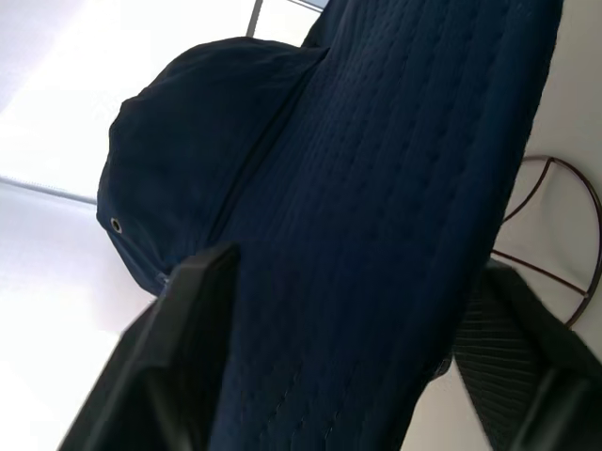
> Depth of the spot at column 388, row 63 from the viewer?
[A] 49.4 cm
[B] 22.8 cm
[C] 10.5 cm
[C] 10.5 cm
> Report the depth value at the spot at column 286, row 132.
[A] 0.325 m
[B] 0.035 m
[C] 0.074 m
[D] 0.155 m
[D] 0.155 m
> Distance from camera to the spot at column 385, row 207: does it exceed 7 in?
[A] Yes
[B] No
[B] No
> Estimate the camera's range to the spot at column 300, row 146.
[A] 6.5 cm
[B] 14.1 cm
[B] 14.1 cm
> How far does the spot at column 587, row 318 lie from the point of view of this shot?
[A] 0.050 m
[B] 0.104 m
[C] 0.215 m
[C] 0.215 m
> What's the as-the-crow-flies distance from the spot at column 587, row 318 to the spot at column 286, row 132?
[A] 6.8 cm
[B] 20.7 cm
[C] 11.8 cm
[B] 20.7 cm
